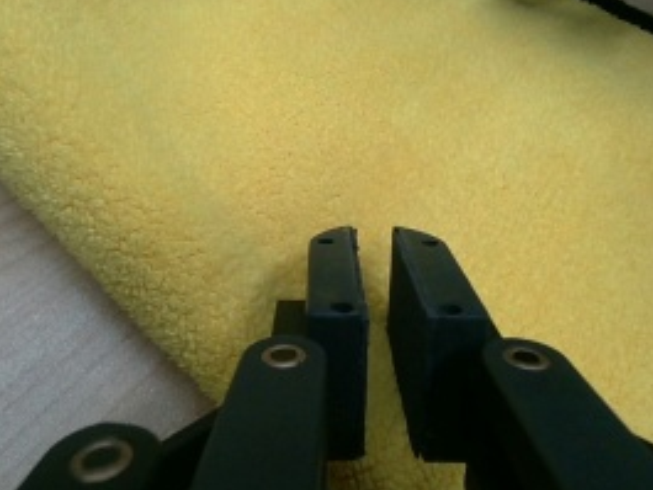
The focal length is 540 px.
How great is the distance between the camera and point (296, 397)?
60mm

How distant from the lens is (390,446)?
8.5 centimetres

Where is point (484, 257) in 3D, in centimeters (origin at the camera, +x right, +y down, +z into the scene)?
(3.3, 0.3, 11.2)

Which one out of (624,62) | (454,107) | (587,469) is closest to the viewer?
(587,469)

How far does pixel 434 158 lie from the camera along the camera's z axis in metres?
0.126

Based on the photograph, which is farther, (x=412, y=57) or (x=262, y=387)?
(x=412, y=57)

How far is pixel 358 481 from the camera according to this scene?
0.082m

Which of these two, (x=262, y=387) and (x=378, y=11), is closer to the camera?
(x=262, y=387)

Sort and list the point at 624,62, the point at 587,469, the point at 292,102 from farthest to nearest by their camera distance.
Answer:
the point at 624,62, the point at 292,102, the point at 587,469

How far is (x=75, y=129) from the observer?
0.093m

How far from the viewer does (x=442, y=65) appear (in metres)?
0.147

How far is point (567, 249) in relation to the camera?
121 mm

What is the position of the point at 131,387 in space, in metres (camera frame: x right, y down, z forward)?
(-0.036, 0.026, 0.098)

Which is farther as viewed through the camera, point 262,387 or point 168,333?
point 168,333

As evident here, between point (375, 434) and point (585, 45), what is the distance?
15.3cm

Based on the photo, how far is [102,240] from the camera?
0.089 m

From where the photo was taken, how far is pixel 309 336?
73 millimetres

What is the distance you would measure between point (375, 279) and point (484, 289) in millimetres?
22

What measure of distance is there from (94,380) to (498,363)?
7.2 centimetres

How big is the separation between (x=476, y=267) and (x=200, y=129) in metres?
0.062

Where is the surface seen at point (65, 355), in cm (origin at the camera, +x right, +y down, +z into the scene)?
(-4.8, 2.1, 9.8)

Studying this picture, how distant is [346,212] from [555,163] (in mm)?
65

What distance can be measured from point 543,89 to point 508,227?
0.061 m
